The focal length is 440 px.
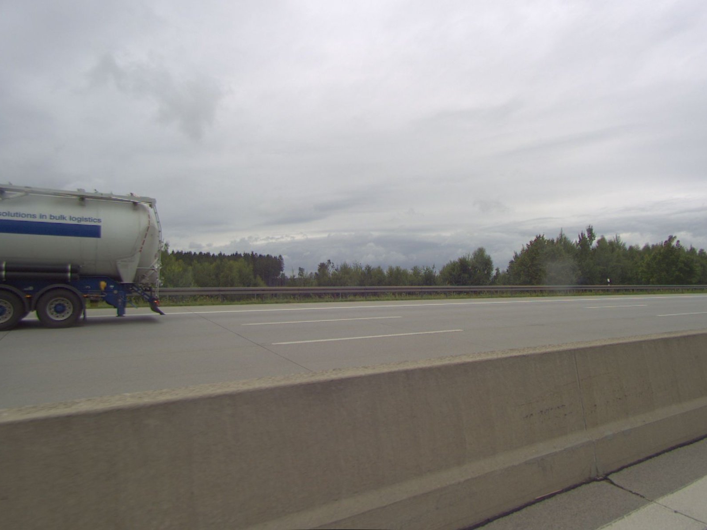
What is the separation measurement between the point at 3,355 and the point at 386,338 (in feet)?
25.5

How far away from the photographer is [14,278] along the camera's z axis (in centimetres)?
1154

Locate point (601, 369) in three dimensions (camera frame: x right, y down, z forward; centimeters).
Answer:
(201, 82, 356)

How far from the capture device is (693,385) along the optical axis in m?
4.31

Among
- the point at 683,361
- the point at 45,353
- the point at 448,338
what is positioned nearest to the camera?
the point at 683,361

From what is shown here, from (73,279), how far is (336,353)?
856 centimetres

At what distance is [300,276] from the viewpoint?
7668 cm

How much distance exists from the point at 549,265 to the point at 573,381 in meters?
42.9

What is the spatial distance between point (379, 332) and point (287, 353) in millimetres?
3638

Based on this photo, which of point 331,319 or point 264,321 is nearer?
point 264,321

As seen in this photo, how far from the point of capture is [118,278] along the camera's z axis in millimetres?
12897

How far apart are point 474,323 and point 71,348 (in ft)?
35.9

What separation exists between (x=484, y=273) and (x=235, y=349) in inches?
2986

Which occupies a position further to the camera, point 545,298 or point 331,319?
point 545,298

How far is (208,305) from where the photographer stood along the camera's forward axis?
14240 mm

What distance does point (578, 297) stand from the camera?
26449 mm

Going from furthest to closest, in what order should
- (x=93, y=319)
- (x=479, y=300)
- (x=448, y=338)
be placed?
(x=479, y=300), (x=93, y=319), (x=448, y=338)

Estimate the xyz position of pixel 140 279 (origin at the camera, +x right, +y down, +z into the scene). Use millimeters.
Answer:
(-6559, 422, 13264)

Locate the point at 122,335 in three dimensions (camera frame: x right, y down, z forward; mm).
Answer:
(-5580, 1625, 10357)

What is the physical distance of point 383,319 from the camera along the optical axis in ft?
47.5

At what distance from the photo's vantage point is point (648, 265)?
56.0 metres

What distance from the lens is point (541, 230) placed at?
44.5 m
